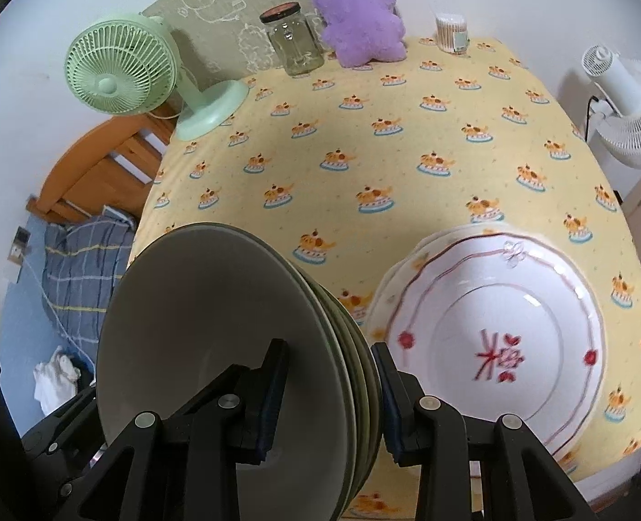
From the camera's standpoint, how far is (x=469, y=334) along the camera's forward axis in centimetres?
18.6

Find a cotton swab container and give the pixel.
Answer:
(451, 32)

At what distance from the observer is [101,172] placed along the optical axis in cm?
68.2

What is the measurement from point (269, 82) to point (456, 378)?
55.2 cm

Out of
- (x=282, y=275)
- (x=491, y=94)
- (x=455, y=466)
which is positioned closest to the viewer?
(x=455, y=466)

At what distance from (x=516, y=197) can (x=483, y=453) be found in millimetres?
269

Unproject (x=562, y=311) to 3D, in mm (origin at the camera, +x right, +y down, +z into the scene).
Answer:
(187, 36, 154)

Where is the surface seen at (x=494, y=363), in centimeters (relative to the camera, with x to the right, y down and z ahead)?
(13.1, 7.6, 17.1)

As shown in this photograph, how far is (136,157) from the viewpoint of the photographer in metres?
0.663

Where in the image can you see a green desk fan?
(123,67)

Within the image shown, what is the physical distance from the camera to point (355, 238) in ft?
0.905

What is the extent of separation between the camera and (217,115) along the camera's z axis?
1.470 feet

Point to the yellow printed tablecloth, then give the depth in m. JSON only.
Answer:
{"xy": [373, 148], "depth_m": 0.315}

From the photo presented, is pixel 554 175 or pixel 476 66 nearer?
pixel 554 175

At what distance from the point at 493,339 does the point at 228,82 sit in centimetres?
62.0

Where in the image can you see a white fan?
[633, 107]

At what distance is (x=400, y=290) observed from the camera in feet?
0.661

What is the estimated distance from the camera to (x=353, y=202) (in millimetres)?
293

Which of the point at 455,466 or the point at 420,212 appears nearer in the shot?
the point at 455,466

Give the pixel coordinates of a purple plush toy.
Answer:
(360,16)

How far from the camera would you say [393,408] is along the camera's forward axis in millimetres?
74

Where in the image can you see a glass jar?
(293, 40)

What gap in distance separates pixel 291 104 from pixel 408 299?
0.367m
